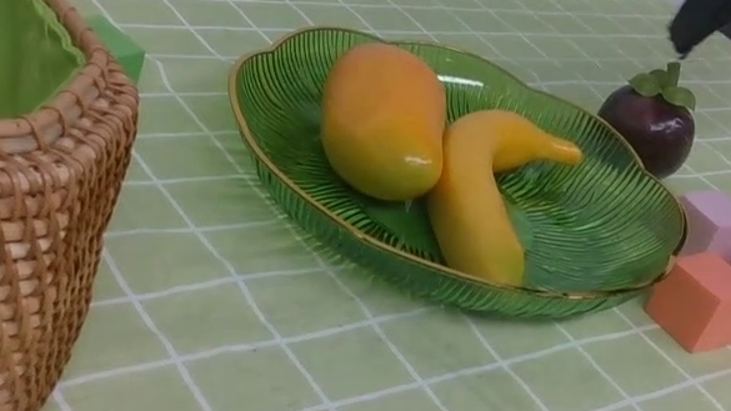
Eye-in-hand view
Is the point at (639, 251) farther from the camera than the point at (43, 201), or is it the other way around?
Answer:
The point at (639, 251)
Measure how far the point at (639, 251) and the point at (260, 390) are from each other.
Answer:
223 mm
Tell me the distance from the camera to the point at (575, 56).
Answer:
841 mm
Calculate the distance from the point at (311, 89) to the point at (369, 158).
Answer:
107 mm
From where this photo was taken, how far away is the point at (369, 158)?
Answer:
518 mm
Check whether the distance from the camera to the point at (672, 216) is below 240 mm. True or false?
Answer:
False
Estimate the distance between the camera and the point at (260, 390).
Answer:
435 mm
How far does the camera sit from the point at (311, 89)?
Answer:
613 mm
